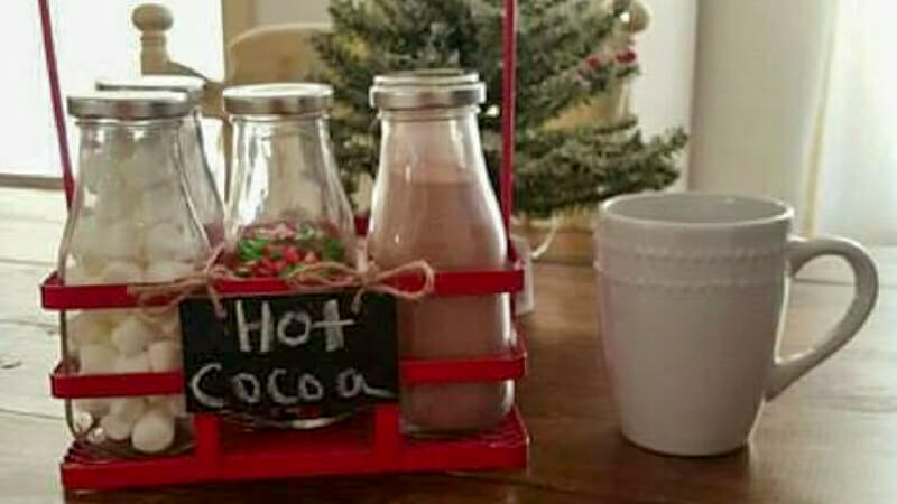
1. is the camera less than 50 inches away from the twine bow
Yes
2. Estimate the real-world distance between the twine bow at (294,281) and the red metal crate at (303,453). (Unit: inches) Tell me briefly.
Straight line: 2.7 inches.
3. What's the camera's distance to the spot at (450,53)? (Unit: inches) Tell me briefly.
Looks like 37.5 inches.
4. Tell me the distance between the camera and the glass milk bottle at (129,249). (Unit: inches) Tell me briefly.
The glass milk bottle at (129,249) sits about 28.4 inches away.
5. Estimate the camera's range to the milk bottle with cocoa powder at (442,235). (Unit: inches) Tell me briefly.
Depth: 28.5 inches.
6. Roughly how far is the silver metal lid at (129,104) from the spot at (340,358) in the actual scene? (Unit: inches) Tell me briefly.
approx 5.0 inches
